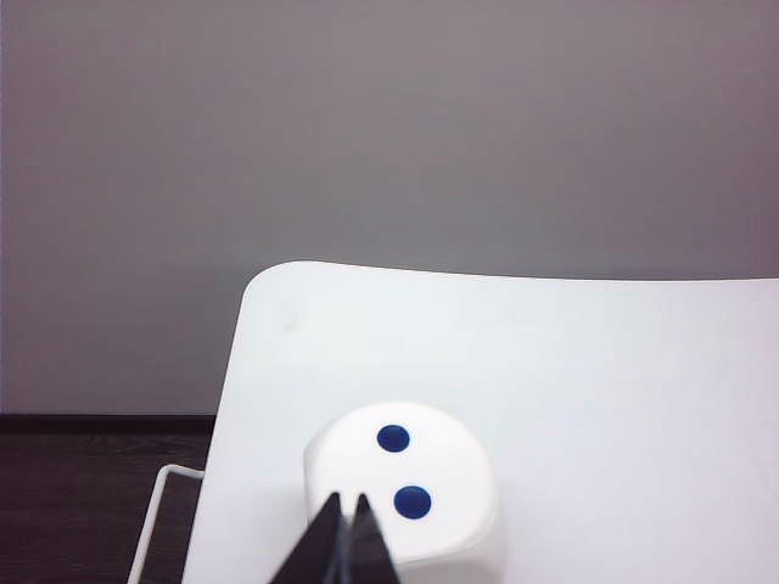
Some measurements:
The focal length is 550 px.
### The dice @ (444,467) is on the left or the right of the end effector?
Looks like right.

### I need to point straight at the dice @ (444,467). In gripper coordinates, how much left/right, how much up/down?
Move 3 centimeters to the right and 10 centimeters down.

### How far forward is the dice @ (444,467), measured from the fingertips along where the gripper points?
Roughly 10 centimeters ahead of the tips.

